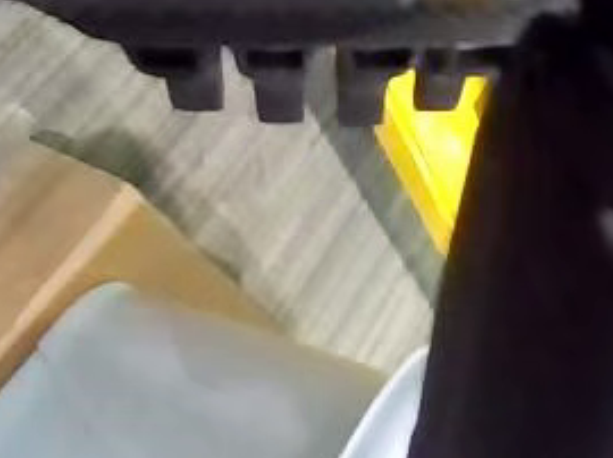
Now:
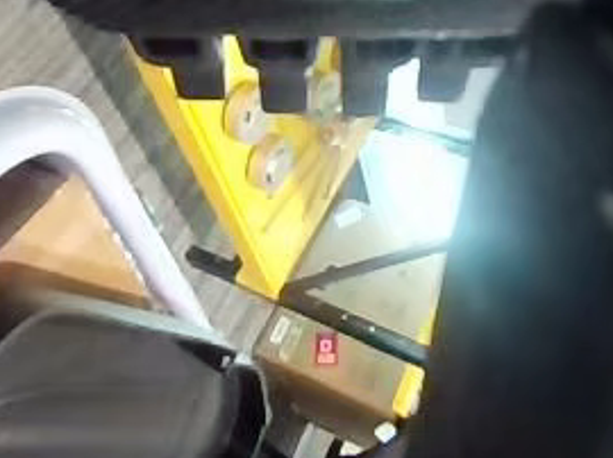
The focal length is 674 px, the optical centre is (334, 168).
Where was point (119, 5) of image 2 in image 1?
on the gripper
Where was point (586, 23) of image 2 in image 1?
on the gripper
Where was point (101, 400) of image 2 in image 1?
out of view
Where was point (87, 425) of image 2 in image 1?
out of view
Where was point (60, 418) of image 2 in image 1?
out of view
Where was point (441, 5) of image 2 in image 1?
on the gripper
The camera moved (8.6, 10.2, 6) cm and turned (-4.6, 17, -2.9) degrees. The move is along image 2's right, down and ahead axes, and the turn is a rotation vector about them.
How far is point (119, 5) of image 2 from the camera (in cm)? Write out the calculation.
Same point in image 1: it moves with the camera, so can't triangulate
Depth by eye ≈ 6.9 cm
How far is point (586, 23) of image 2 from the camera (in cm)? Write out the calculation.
Same point in image 1: it moves with the camera, so can't triangulate
Depth by eye ≈ 5.2 cm
